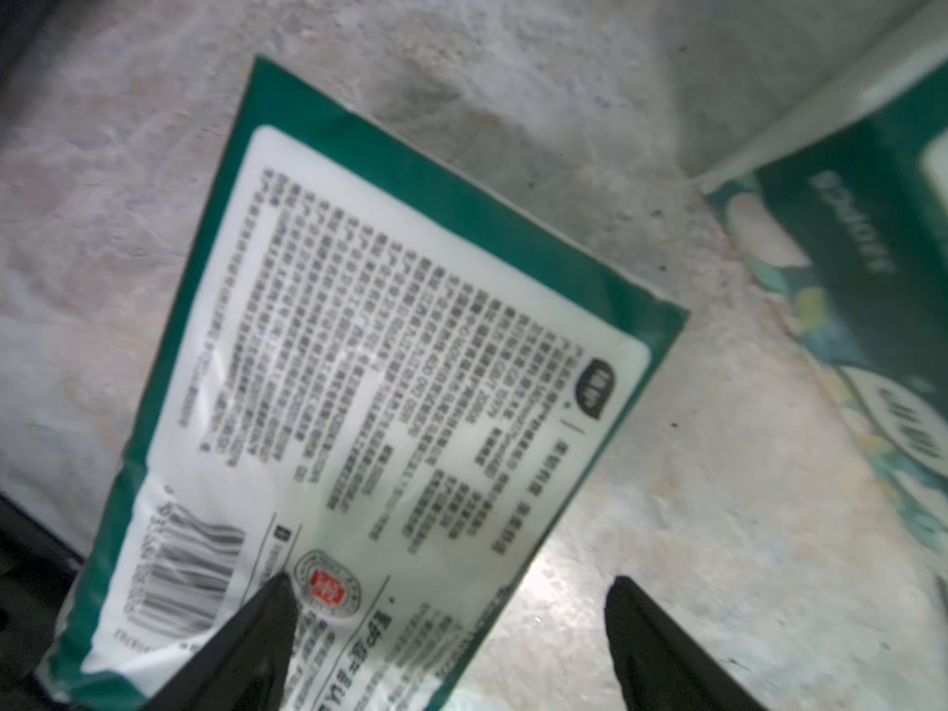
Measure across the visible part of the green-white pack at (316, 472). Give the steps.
True span: about 9.3 cm
Edges: (149, 372), (514, 591)
Span in the image = sqrt((514 - 149)^2 + (591 - 372)^2) = 426 px
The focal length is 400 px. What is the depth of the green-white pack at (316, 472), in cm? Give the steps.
Distance from the camera = focal length * true span / span in the image = 400 * 9.3 / 426 = 8.7 cm
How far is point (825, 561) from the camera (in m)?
0.132
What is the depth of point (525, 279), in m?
0.077
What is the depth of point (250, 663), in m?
0.072
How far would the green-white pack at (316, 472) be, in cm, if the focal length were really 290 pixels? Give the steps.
Distance from the camera = focal length * true span / span in the image = 290 * 9.3 / 426 = 6.3 cm
